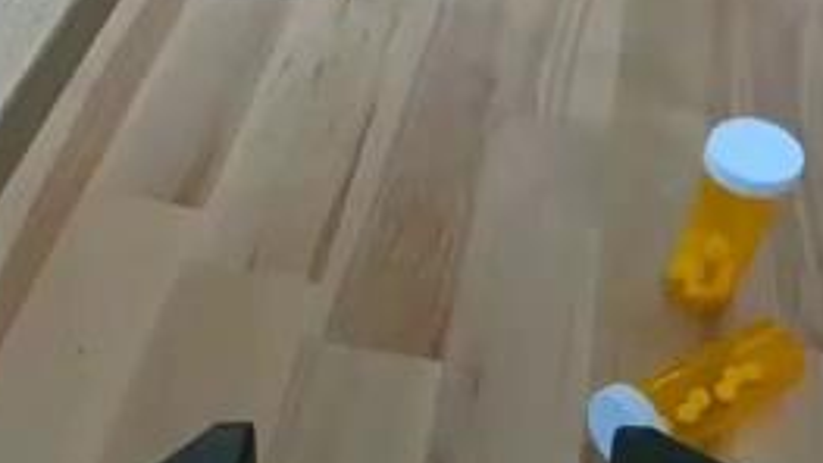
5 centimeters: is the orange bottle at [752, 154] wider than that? no
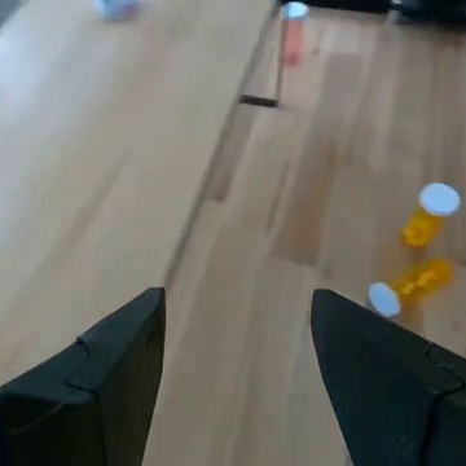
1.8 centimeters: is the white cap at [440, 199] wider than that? yes
